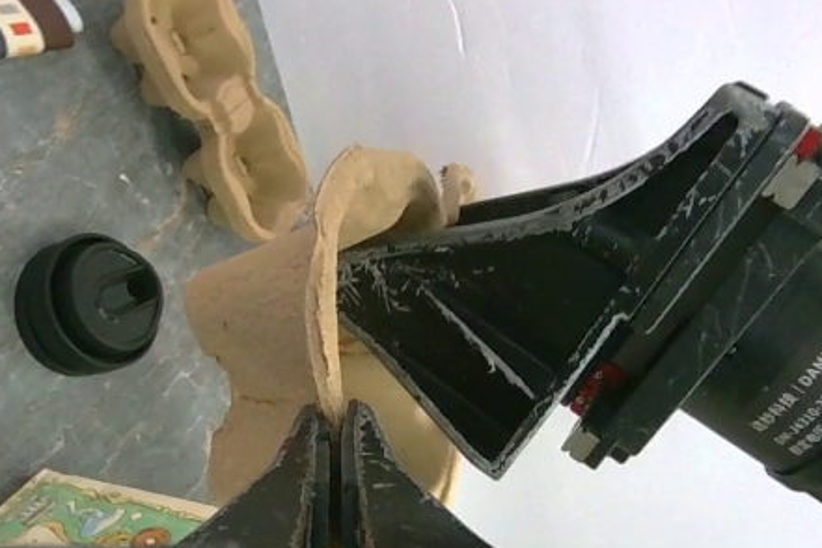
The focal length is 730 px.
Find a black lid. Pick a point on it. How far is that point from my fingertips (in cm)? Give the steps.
Where the fingertips would meet: pixel (338, 420), depth ≈ 14.9 cm
Black lid: pixel (88, 293), depth ≈ 44.6 cm
Ahead = object depth − fingertip depth = 44.6 − 14.9 = 29.7 cm
Right of the fingertips ≈ -15.6 cm
Down from the fingertips ≈ -4.0 cm
Straight-line distance = √(ahead² + right² + down²) = √(29.7² + (-15.6)² + (-4.0)²) = 33.8 cm
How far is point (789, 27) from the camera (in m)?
0.542
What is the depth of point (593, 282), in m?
0.169
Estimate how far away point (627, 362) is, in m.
0.182
